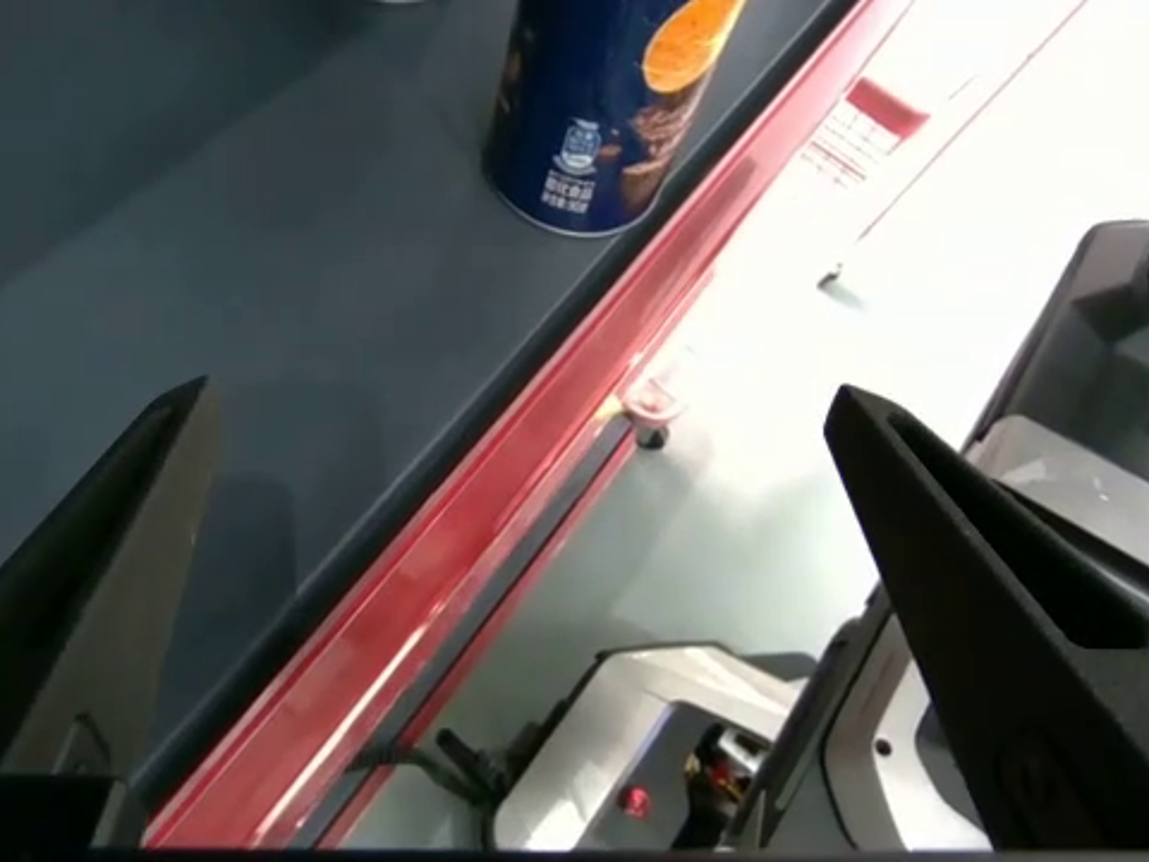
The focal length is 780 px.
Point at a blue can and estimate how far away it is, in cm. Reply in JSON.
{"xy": [611, 58], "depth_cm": 21.9}
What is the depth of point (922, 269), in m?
1.62
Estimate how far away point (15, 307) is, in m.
0.24
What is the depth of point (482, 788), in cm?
98.8
